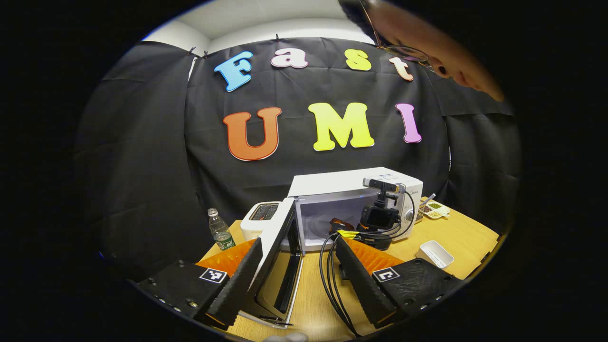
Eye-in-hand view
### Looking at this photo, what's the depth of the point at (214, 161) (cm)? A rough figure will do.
67

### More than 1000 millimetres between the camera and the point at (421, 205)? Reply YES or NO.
NO

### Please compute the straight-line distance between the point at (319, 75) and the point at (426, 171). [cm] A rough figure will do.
96

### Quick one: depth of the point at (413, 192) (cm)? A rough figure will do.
34

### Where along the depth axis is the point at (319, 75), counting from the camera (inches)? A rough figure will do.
27

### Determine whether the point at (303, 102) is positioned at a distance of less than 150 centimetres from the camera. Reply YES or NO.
YES

